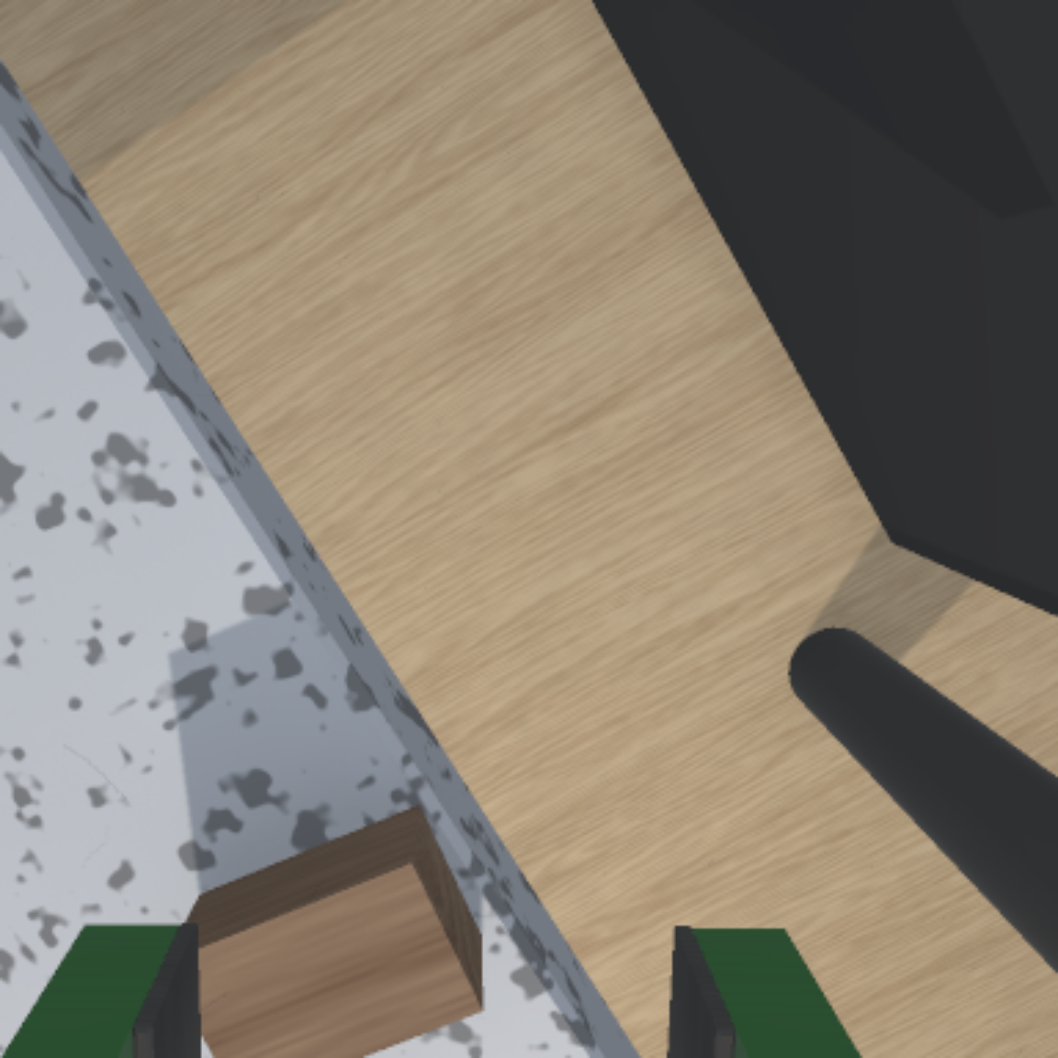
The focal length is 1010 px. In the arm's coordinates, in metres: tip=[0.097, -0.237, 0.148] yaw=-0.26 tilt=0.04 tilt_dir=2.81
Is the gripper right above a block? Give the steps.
Block: pixel (337, 949)
Where the gripper would land: (447, 826)
Offset right in the image ≈ -0.018 m
Offset up in the image ≈ -0.011 m
Image right, in the arm's axes = (cos(yaw), sin(yaw)) = (cos(-0.26), sin(-0.26)) = (0.966, -0.257)
Image up, in the arm's axes = (-sin(yaw), cos(yaw)) = (0.257, 0.966)
Move = offset right × image right + offset up × image up = -0.018 × (0.966, -0.257) + (-0.011) × (0.257, 0.966) = (-0.020, -0.006) m
Goal = tip + move = (0.097, -0.237) + (-0.020, -0.006) = (0.077, -0.243) m
Distance to move = √((-0.020)² + (-0.006)²) = 0.021 m
Lined up (within 0.02 m)? 0.021 ≥ 0.02, so no
